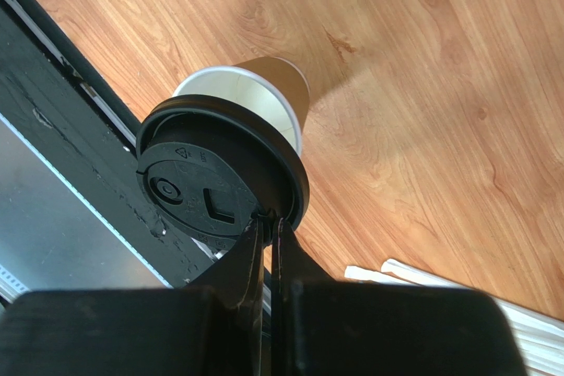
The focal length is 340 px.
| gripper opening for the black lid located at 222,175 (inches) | 3.3 |
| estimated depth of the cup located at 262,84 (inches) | 7.0 |
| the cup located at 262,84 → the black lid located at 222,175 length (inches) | 2.6 |
